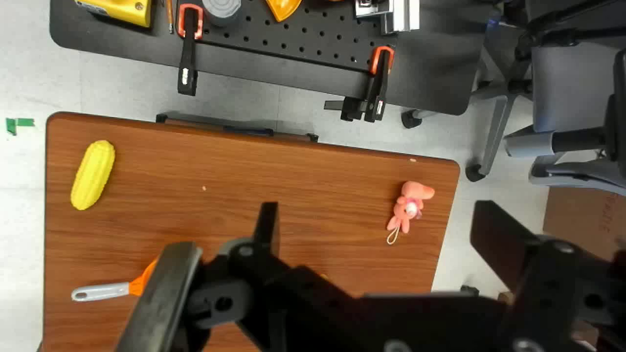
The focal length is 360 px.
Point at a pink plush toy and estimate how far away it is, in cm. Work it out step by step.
Pixel: (416, 192)
Edge pixels: (391, 243), (421, 183)
Size in pixels = √((421 - 391)² + (243 - 183)²) = 67 px
True size ≈ 11.4 cm
Depth = focal length × true size / size in pixels = 360 × 11.4 / 67 = 61.3 cm
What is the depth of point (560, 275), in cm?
9.5
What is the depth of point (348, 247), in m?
0.582
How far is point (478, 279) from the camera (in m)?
1.608
